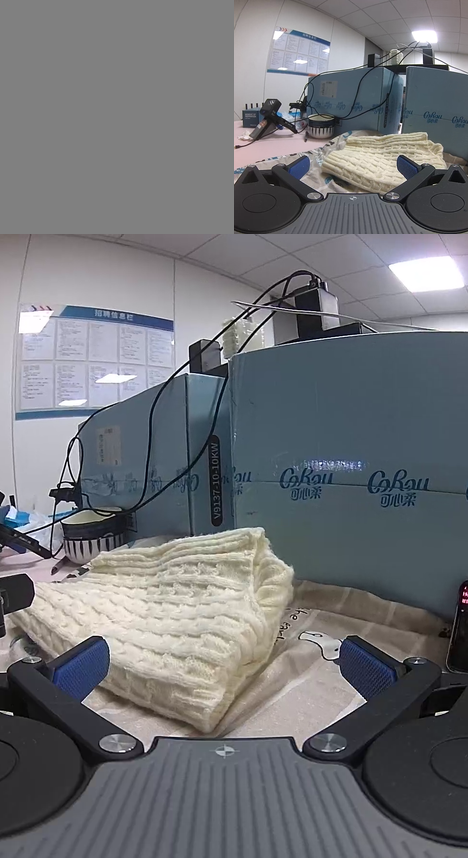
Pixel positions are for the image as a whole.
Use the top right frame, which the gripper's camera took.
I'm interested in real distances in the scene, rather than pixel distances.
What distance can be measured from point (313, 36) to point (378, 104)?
7.712 feet

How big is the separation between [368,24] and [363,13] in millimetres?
450

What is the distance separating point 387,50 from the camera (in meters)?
3.942

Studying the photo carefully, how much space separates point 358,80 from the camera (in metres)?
0.463

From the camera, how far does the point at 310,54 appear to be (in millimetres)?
2133

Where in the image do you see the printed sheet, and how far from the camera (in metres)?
[268,161], 0.239 metres

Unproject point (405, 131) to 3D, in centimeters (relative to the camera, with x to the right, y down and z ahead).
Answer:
(15.4, 4.0, 35.9)

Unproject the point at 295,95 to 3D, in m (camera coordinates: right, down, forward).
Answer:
(-0.902, -0.364, 2.035)

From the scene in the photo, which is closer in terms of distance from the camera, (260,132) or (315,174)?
(315,174)

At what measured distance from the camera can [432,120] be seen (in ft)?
1.046

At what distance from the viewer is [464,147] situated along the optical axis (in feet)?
0.884

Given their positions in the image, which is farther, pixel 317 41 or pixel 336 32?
pixel 336 32

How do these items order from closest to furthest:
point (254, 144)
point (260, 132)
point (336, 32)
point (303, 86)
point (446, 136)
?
point (446, 136) → point (254, 144) → point (260, 132) → point (303, 86) → point (336, 32)

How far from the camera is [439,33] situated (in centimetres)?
216.4

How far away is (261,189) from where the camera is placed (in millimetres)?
54

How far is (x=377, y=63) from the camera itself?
536mm

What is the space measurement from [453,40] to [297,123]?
3.698 m

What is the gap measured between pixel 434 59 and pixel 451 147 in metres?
0.285
